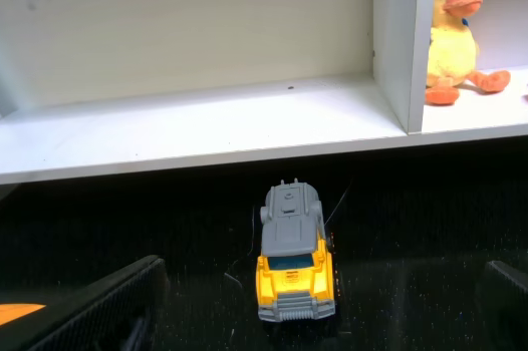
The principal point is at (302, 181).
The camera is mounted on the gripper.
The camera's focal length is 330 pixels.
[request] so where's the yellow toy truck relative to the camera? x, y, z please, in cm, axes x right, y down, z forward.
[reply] -0.5, 7.5, 23.1
